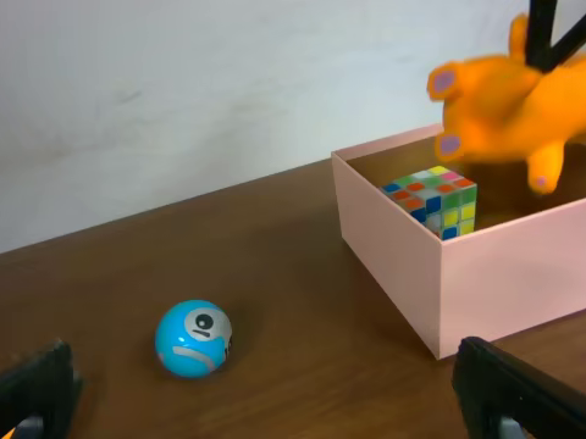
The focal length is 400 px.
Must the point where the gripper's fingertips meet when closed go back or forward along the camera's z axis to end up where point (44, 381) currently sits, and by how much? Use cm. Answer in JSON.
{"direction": "back", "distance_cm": 1.7}

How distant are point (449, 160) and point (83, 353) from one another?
13.77 inches

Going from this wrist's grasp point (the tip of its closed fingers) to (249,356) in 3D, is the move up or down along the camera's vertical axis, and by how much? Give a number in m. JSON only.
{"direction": "down", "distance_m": 0.078}

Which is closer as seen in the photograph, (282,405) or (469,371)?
(469,371)

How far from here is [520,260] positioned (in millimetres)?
257

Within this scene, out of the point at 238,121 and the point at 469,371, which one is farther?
the point at 238,121

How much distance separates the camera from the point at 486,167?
1.446 feet

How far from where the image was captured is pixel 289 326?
343mm

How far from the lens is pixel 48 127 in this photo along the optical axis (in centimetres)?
51.2

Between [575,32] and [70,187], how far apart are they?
0.58m

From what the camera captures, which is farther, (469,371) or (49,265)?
(49,265)

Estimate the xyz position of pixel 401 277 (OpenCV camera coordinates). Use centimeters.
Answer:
(8.2, 4.5, 31.0)

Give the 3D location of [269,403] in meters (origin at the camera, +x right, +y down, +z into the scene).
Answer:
(-0.017, 0.131, 0.281)

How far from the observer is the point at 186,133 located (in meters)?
0.57

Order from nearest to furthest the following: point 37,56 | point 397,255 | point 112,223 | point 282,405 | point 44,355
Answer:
point 44,355, point 282,405, point 397,255, point 37,56, point 112,223

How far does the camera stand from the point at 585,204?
24.9cm

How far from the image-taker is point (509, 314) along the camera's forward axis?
0.28m

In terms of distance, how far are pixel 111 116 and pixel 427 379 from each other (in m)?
0.49

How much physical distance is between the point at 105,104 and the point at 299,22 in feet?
0.95

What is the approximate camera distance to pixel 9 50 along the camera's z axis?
0.46m

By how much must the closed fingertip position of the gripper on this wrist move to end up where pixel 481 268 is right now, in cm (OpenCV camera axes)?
(12.3, -0.3, 15.7)

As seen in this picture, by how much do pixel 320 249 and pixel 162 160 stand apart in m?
0.29

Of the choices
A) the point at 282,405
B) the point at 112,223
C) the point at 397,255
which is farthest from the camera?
the point at 112,223

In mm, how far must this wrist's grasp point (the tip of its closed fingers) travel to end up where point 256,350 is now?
244

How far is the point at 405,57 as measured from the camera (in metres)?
0.61

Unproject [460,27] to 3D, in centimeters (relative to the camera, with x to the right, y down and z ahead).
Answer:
(25.5, -29.3, 61.6)

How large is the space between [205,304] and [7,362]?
228mm
